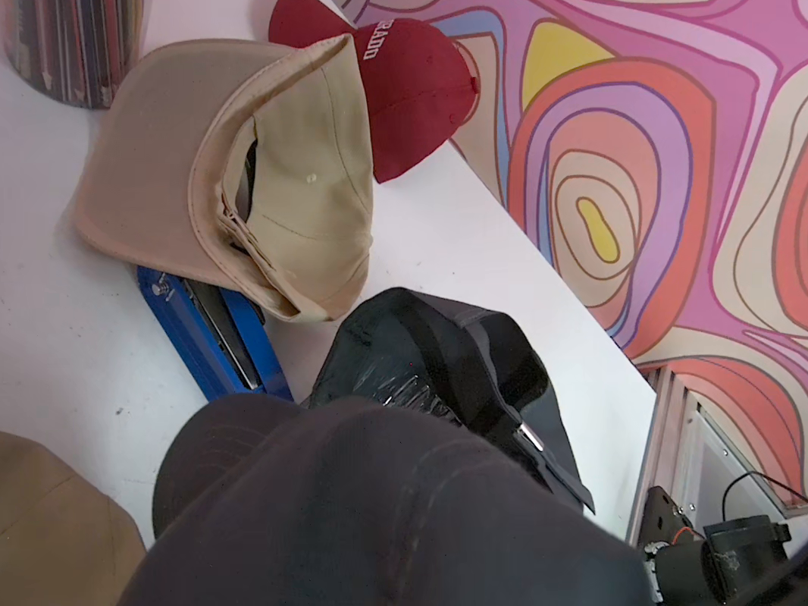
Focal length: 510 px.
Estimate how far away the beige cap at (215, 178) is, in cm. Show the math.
True size ≈ 21.8 cm
Endpoints: (82, 178), (371, 178)
Size in the image = 371 − 82 = 289 px
Distance = focal length × true size ÷ size in the image = 510 × 21.8 ÷ 289 = 38.5 cm
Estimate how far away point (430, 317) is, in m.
0.337
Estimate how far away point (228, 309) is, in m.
0.349
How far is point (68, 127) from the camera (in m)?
0.368
